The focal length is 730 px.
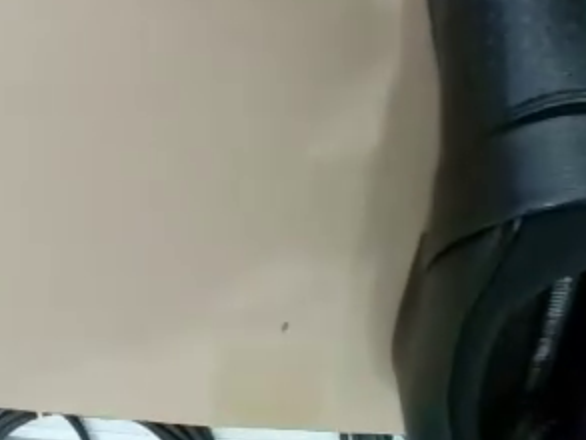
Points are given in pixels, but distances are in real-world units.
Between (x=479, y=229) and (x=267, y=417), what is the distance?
0.147 meters

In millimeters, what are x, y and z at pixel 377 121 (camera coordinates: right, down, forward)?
(27, -33, 236)

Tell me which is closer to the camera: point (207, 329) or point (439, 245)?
point (439, 245)

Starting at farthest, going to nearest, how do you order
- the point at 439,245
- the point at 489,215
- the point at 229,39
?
the point at 229,39 → the point at 439,245 → the point at 489,215

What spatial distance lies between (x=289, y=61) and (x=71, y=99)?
7.0cm

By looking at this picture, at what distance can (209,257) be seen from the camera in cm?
25.1

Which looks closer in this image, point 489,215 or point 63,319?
point 489,215

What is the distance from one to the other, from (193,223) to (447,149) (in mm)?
93

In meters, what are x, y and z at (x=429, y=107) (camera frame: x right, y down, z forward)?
(0.045, -0.038, 0.235)

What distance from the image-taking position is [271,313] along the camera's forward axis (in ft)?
0.865

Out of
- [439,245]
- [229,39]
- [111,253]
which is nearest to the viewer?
[439,245]

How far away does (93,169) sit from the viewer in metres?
0.233

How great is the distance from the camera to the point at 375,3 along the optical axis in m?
0.219

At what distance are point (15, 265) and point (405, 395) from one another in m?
0.142

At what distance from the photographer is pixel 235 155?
23.7 centimetres

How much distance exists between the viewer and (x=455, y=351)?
181mm

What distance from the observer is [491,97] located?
6.96 inches

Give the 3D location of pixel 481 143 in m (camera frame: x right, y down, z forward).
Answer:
(0.047, -0.020, 0.177)

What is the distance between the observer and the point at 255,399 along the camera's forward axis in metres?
0.280

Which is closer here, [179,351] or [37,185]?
[37,185]

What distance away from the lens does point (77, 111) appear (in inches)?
8.84

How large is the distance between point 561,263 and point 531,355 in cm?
5.0

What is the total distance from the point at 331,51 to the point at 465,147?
0.207 ft
